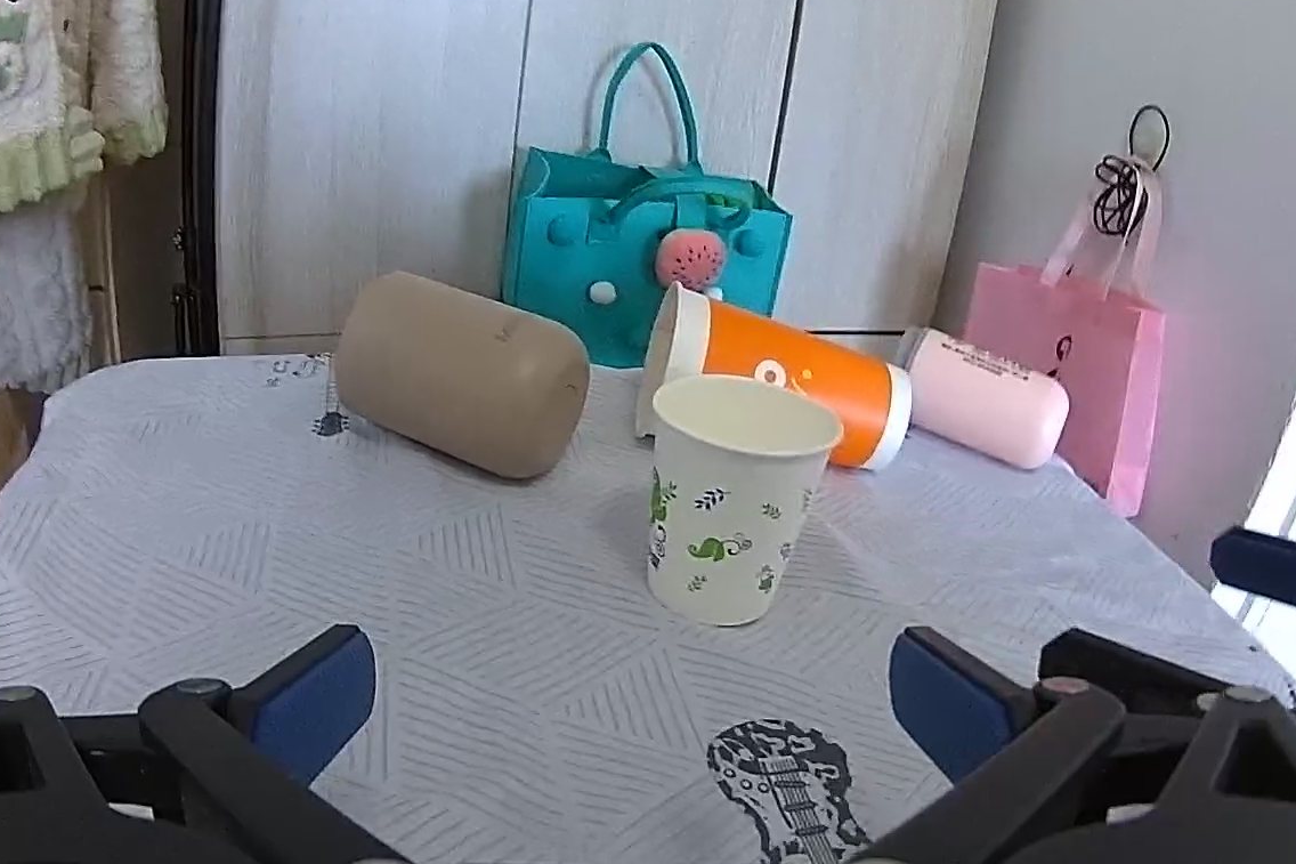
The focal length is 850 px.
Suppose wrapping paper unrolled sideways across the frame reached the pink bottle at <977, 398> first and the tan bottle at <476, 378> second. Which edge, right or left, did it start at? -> Right
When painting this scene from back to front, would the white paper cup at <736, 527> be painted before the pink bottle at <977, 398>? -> No
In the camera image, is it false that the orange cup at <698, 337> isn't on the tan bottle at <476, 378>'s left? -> No
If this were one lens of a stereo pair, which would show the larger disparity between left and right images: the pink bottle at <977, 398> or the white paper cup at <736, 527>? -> The white paper cup
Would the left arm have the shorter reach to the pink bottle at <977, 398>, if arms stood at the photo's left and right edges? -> No
